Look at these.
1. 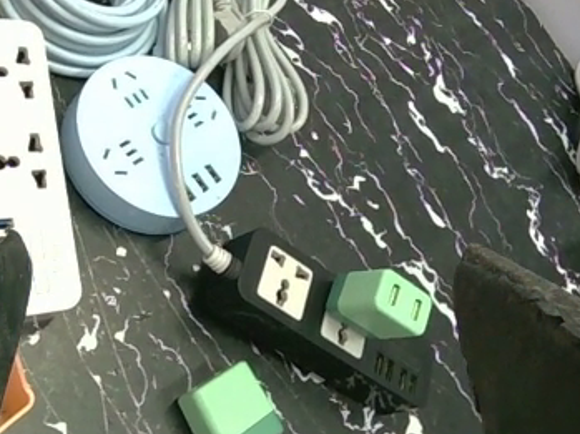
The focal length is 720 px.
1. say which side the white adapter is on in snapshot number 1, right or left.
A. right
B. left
B
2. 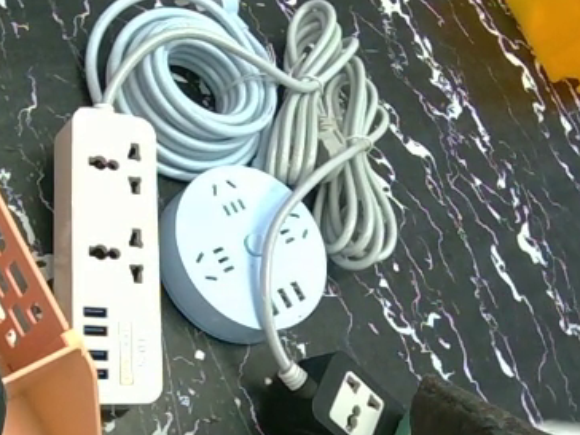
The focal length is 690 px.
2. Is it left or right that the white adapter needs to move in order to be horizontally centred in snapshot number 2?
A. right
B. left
A
